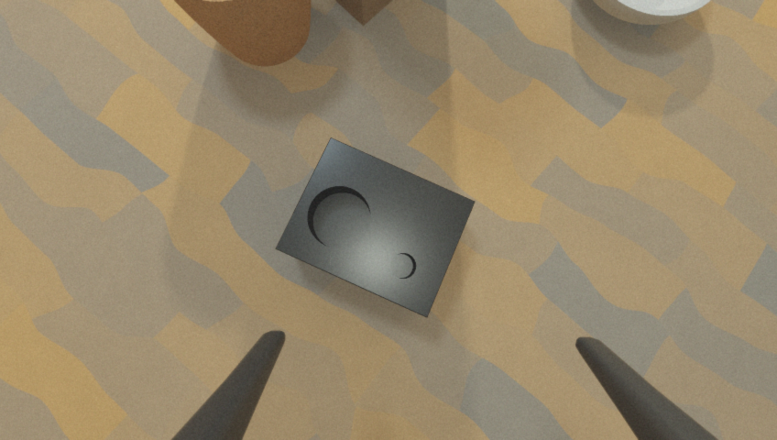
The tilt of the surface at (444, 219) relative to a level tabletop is 0°.
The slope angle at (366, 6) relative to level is 90°.
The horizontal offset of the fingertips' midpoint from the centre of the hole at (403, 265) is 2 cm.
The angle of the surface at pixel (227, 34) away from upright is 9°.
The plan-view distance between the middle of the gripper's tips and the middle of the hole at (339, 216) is 5 cm.
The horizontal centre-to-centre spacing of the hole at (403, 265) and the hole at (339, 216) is 4 cm.
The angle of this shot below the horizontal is 82°.
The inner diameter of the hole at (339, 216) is 3 cm.
